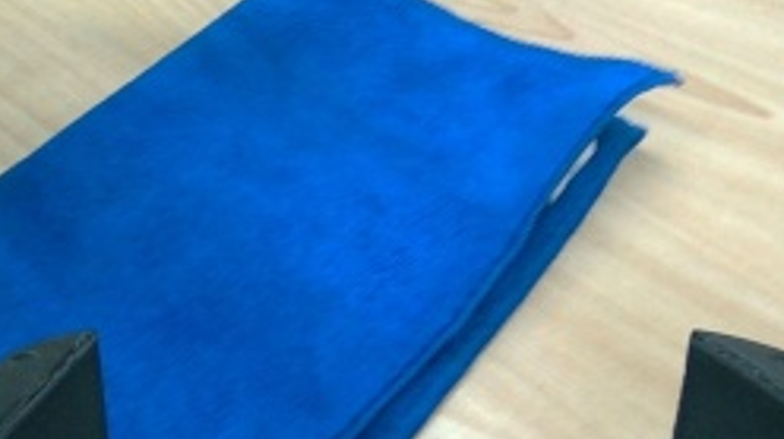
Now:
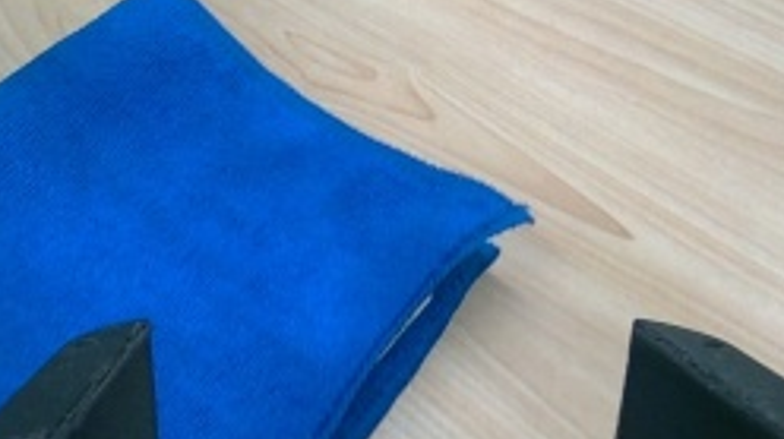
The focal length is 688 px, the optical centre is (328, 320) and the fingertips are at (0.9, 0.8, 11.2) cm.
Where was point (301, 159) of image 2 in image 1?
[463, 65]
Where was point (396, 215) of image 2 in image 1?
[552, 96]
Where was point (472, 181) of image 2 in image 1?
[619, 60]
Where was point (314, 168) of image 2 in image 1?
[475, 71]
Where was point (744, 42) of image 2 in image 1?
out of view
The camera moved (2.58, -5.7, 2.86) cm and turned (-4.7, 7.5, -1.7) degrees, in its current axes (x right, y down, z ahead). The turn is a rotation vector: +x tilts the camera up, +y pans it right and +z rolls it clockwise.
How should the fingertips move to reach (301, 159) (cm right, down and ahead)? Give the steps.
Same point in image 1: (463, 65)
Lens distortion: small
With the camera's turn undone = (463, 65) rotated by (4.7, -7.5, 1.7) degrees = (383, 7)
Parallax in y = 7 - 159 = -152 px
Pixels from centre = 7 - 320 = -313 px
Depth = (focal length · move down - pixels from centre · move ahead) / parallax = (688 · (-5.7) - (-313) · 2.86) / (-152) = (-3921.6 - (-895.18)) / (-152) = -3026.42 / (-152) = 19.9 cm
Right of the camera = (x - centre x) · depth / focal length = (301 - 328) · 19.9 / 688 = -0.8 cm
Down from the camera = (y - centre y) · depth / focal length = (159 - 320) · 19.9 / 688 = -4.7 cm
Offset = (right, down, depth) - fingertips = (-0.8, -4.7, 19.9) - (0.9, 0.8, 11.2) = (-1.7, -5.5, 8.7) cm
Between the fingers? no
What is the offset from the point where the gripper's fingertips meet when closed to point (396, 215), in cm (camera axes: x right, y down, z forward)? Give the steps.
Same point in image 1: (552, 96)
Lens distortion: small
With the camera's turn undone = (552, 96) rotated by (4.7, -7.5, 1.7) degrees = (468, 46)
Parallax in y = 46 - 215 = -169 px
Pixels from centre = 46 - 320 = -274 px
Depth = (focal length · move down - pixels from centre · move ahead) / parallax = (688 · (-5.7) - (-274) · 2.86) / (-169) = (-3921.6 - (-783.64)) / (-169) = -3137.96 / (-169) = 18.6 cm
Right of the camera = (x - centre x) · depth / focal length = (396 - 328) · 18.6 / 688 = 1.8 cm
Down from the camera = (y - centre y) · depth / focal length = (215 - 320) · 18.6 / 688 = -2.8 cm
Offset = (right, down, depth) - fingertips = (1.8, -2.8, 18.6) - (0.9, 0.8, 11.2) = (0.9, -3.6, 7.4) cm
Between the fingers? no
